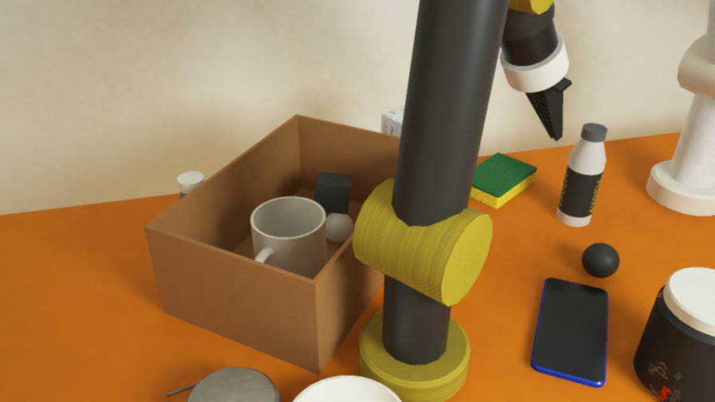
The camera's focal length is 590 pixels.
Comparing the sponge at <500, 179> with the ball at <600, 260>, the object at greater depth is the sponge.
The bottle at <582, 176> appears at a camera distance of seventy-seven centimetres.
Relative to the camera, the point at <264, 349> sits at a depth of sixty-one centimetres.
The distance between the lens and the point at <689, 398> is fifty-four centimetres.
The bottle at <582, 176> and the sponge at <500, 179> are thirteen centimetres apart.
